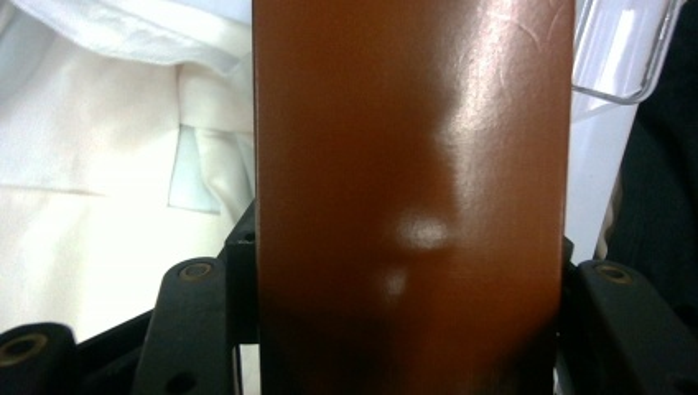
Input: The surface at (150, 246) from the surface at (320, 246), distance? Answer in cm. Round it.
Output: approximately 23 cm
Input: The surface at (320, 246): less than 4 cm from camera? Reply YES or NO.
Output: NO
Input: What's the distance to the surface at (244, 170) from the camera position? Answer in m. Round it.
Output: approximately 0.24 m
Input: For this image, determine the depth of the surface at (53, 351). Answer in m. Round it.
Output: approximately 0.06 m
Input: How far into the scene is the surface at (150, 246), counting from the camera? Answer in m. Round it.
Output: approximately 0.25 m
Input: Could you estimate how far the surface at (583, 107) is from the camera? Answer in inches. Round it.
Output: approximately 9 in
